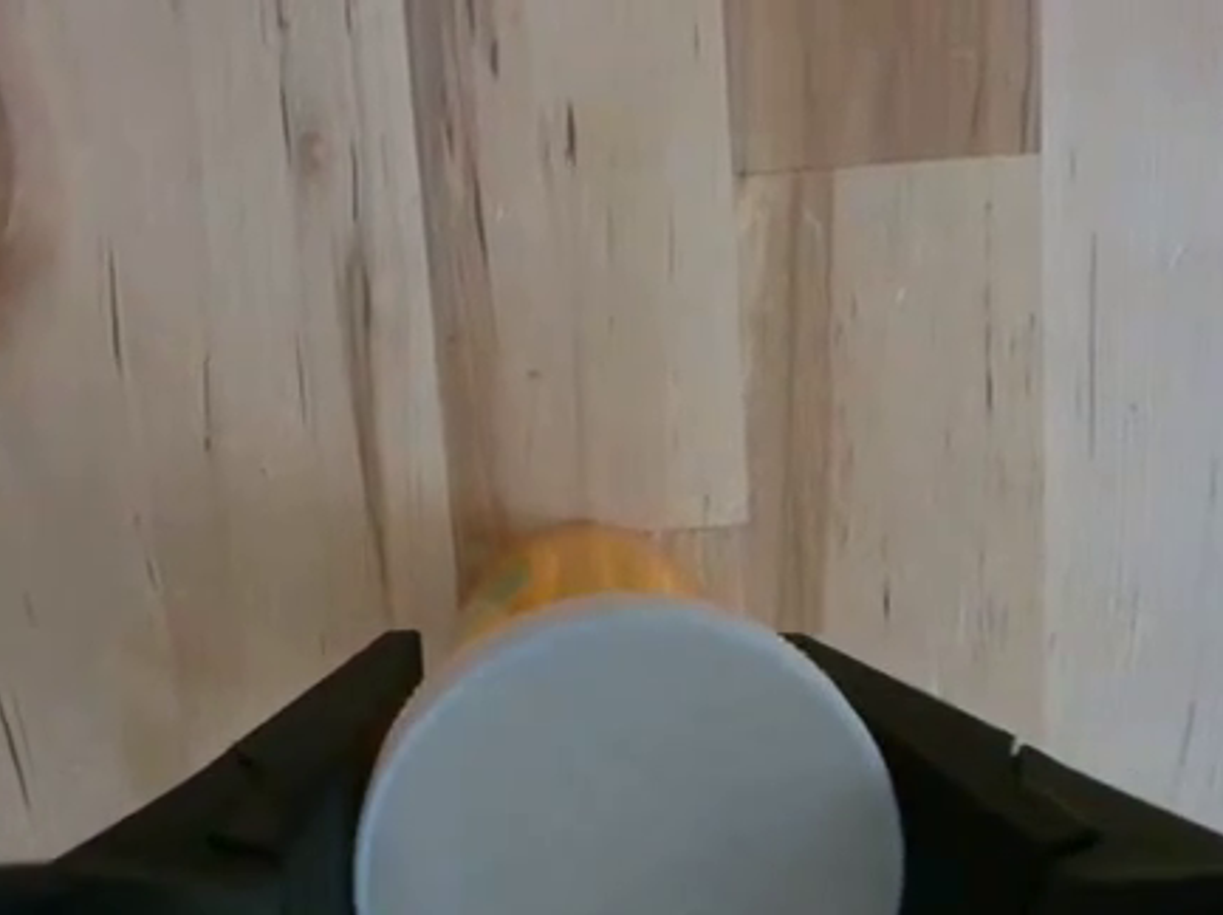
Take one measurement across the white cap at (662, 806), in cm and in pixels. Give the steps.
True size ≈ 4.1 cm
Endpoints: (368, 806), (893, 806)
Apparent size = 893 - 368 = 525 px
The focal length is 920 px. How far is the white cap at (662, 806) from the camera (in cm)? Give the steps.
Distance from the camera = focal length · true size / apparent size = 920 · 4.1 / 525 = 7.2 cm
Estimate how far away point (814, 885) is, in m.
0.07
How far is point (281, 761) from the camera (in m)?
0.07
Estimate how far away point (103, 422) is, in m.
0.13
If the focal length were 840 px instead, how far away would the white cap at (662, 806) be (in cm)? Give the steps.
Distance from the camera = focal length · true size / apparent size = 840 · 4.1 / 525 = 6.6 cm
